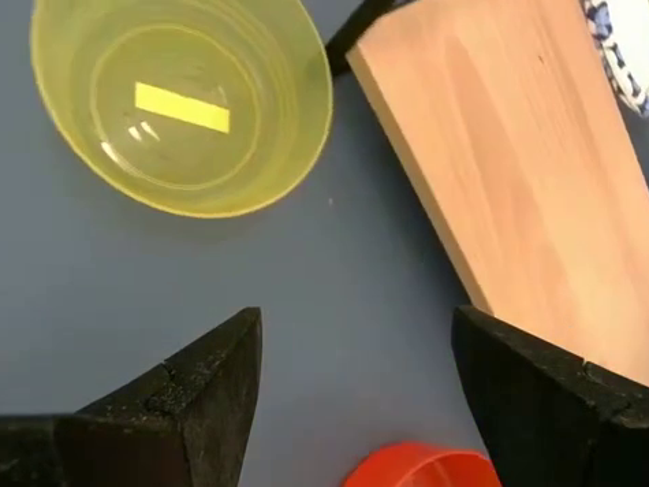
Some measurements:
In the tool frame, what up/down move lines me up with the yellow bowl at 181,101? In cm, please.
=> 4.9 cm up
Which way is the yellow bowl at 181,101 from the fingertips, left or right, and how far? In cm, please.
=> 7.9 cm to the left
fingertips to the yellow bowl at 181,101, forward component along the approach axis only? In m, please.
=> ~0.136 m
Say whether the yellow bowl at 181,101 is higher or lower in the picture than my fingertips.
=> higher
